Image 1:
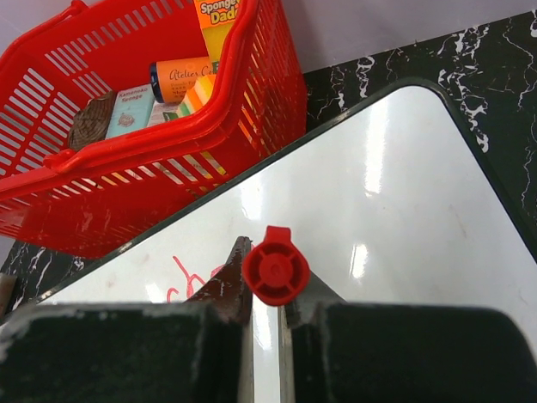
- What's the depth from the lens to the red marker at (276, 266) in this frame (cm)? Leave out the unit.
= 8.4
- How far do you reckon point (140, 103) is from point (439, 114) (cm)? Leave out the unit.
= 44.6
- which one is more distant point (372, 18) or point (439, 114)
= point (372, 18)
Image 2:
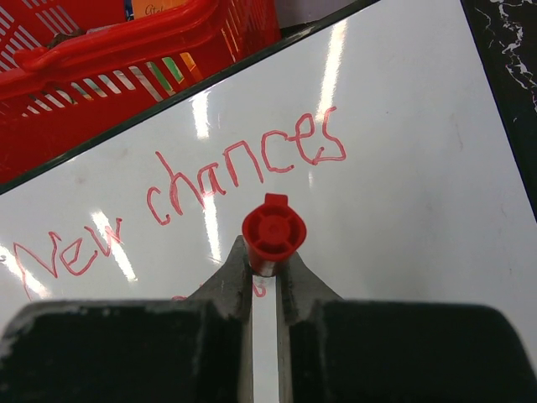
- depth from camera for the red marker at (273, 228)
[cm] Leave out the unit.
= 7.5
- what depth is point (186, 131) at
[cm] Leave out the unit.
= 20.9
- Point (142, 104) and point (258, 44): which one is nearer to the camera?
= point (142, 104)
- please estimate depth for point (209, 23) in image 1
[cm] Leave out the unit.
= 38.6
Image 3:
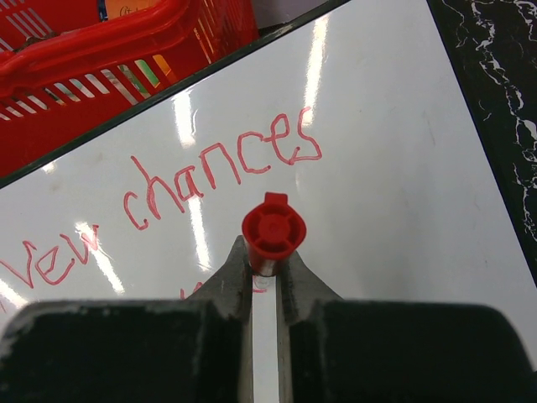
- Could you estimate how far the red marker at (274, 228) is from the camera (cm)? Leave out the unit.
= 7.7
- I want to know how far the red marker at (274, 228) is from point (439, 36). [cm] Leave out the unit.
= 18.8
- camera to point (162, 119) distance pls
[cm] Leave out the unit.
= 20.4
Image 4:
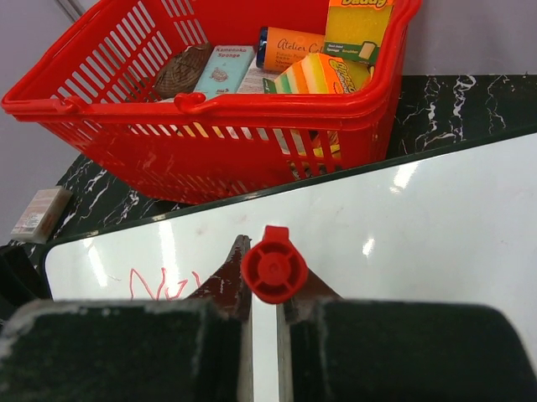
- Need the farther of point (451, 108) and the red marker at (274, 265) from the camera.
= point (451, 108)
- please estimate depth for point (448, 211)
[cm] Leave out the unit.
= 20.1
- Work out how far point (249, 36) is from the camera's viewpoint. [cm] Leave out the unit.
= 53.0
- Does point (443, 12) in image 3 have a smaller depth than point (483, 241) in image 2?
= nope
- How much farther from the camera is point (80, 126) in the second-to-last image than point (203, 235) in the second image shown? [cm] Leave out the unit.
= 9.1
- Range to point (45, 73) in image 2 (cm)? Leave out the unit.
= 24.7
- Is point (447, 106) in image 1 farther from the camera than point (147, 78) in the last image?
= nope
